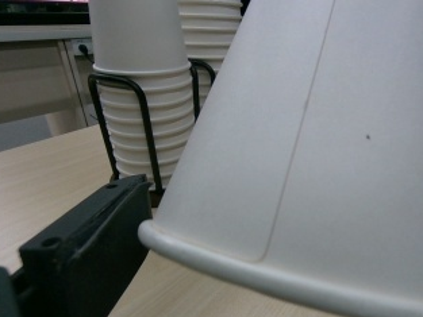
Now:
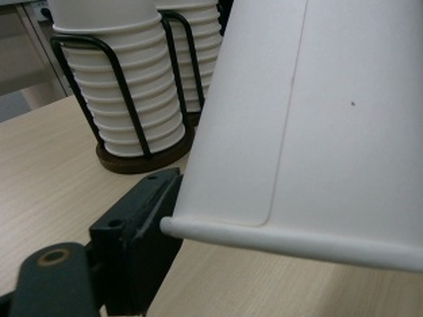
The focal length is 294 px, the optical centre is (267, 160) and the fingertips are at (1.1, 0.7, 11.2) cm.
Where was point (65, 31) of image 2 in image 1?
[103, 71]
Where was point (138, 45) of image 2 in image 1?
[166, 88]
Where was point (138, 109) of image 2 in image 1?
[157, 146]
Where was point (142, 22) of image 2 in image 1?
[173, 68]
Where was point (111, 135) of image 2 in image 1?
[127, 168]
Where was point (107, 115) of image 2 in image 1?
[127, 149]
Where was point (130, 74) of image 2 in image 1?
[155, 114]
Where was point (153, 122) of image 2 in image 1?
[169, 159]
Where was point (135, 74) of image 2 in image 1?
[160, 114]
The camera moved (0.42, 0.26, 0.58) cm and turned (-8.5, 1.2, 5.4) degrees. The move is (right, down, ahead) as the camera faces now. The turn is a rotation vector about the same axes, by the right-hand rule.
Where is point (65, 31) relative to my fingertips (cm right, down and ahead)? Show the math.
Same point in image 1: (103, 71)
Lens distortion: small, but the point shifts too little to triangulate reliably
Depth by eye ~ 21.6 cm
Right of the camera ~ -15.0 cm
Down from the camera ~ -9.6 cm
From the fingertips = (right, down, depth) - fingertips = (-15.0, -9.6, 21.6) - (1.1, 0.7, 11.2) = (-16.1, -10.3, 10.4) cm
If I closed now, would that point be between the fingertips? no
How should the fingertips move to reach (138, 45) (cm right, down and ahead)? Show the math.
Same point in image 1: (166, 88)
Lens distortion: small
Corrected for the turn = (166, 88) rotated by (8.5, -1.2, -5.4) degrees = (145, 50)
Disparity in x = 145 - 138 = 7 px, too small to triangulate
Depth by eye ~ 22.7 cm
Right of the camera ~ -10.1 cm
Down from the camera ~ -9.0 cm
From the fingertips = (right, down, depth) - fingertips = (-10.1, -9.0, 22.7) - (1.1, 0.7, 11.2) = (-11.2, -9.7, 11.5) cm
If I closed now, would that point be between the fingertips? no
